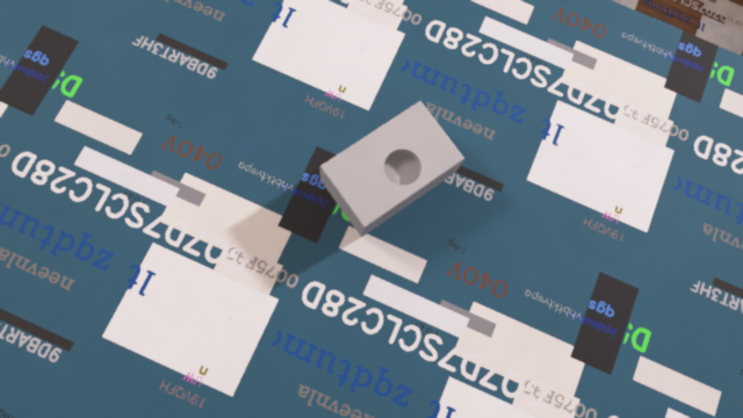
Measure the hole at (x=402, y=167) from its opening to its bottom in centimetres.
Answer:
Around 0.6 centimetres
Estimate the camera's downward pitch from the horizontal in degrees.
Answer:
Around 76 deg
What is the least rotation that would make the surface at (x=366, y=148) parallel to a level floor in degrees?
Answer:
Around 0 deg
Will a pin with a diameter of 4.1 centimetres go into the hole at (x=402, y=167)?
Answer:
No
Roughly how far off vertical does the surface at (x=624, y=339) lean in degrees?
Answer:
Around 90 deg
